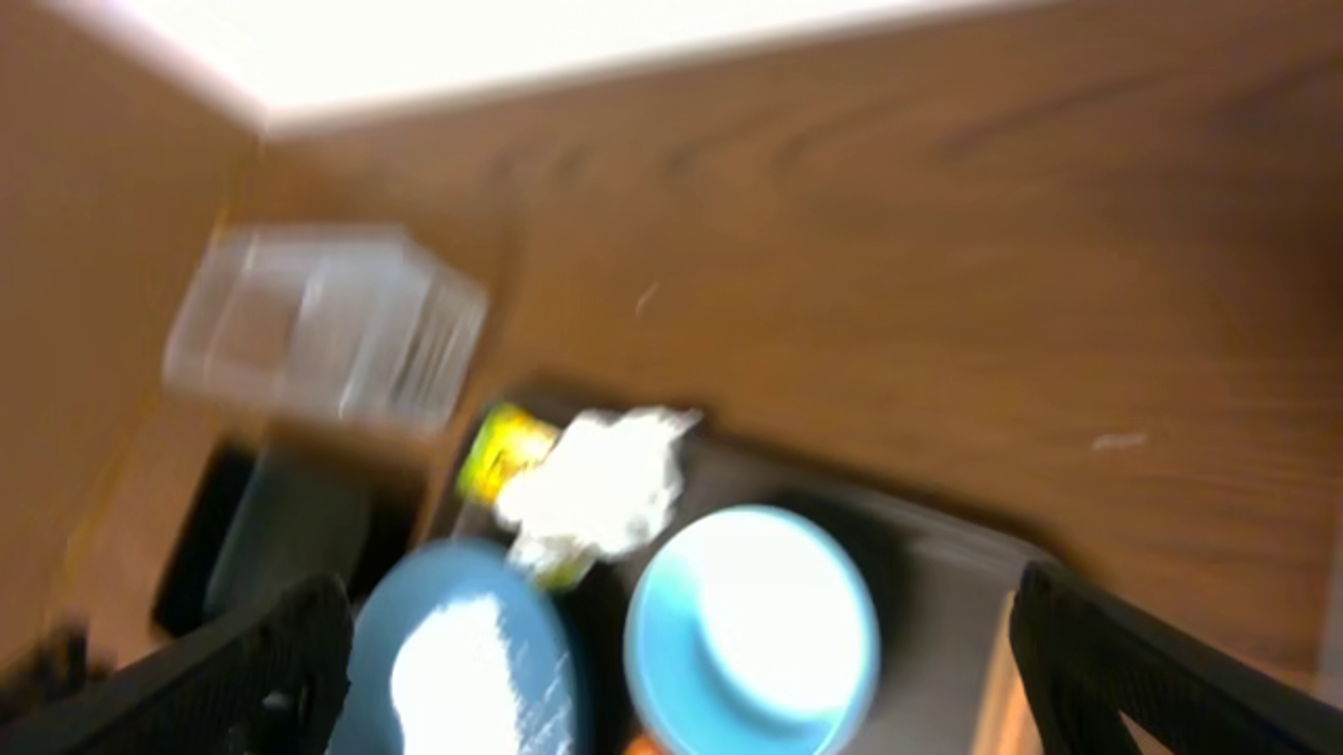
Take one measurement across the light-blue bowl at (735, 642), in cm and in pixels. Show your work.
Actual size ≈ 12.4 cm
Edge pixels: (626, 630), (878, 630)
Size in the image = 878 − 626 = 252 px
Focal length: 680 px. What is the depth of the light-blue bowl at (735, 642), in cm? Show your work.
Depth = focal length × actual size / size in the image = 680 × 12.4 / 252 = 33.5 cm
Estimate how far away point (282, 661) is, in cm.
7.8
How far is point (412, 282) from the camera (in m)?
0.493
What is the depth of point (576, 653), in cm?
38.1
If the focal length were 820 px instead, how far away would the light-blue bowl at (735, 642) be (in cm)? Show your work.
Depth = focal length × actual size / size in the image = 820 × 12.4 / 252 = 40.3 cm
